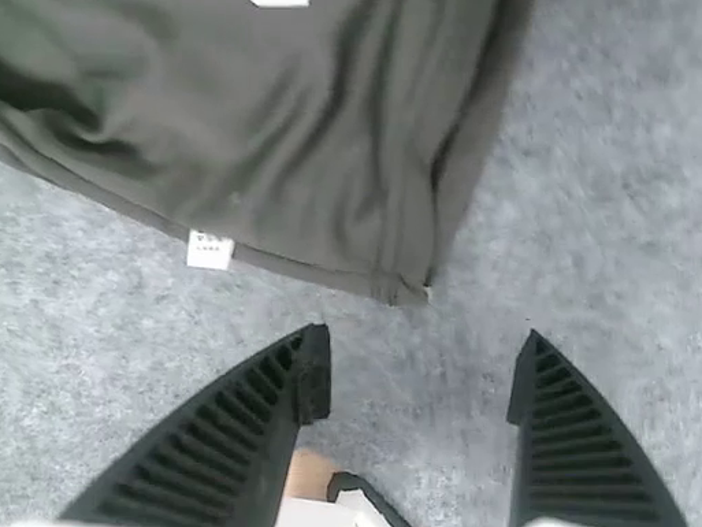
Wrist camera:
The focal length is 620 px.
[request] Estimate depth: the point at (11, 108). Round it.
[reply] It's roughly 22 cm from the lens.
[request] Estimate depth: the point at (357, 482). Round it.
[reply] It's roughly 26 cm from the lens.
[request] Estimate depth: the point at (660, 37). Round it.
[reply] It's roughly 21 cm from the lens.
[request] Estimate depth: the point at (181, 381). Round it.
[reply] It's roughly 26 cm from the lens.
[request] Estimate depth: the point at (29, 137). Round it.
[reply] It's roughly 23 cm from the lens.
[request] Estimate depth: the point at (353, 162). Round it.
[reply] It's roughly 23 cm from the lens.
